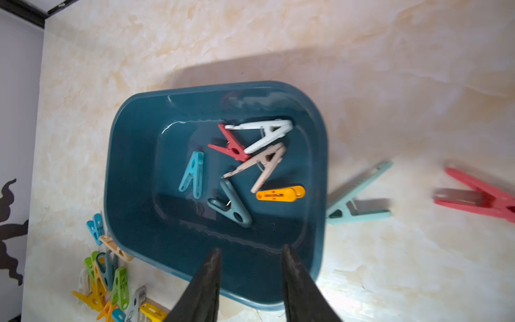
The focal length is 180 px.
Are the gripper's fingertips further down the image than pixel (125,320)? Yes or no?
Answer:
No
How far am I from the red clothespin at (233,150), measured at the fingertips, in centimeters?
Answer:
About 13.3 centimeters
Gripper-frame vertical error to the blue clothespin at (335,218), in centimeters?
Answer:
3.6 centimeters down
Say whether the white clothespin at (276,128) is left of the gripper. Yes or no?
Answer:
No
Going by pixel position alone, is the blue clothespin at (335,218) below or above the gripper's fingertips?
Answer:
Above
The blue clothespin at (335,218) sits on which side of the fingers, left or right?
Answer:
Right
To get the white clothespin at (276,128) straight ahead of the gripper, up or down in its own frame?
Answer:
Up
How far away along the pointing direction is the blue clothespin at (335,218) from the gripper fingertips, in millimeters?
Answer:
About 66 millimeters
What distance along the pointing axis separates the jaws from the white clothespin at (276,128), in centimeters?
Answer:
About 12.9 centimeters
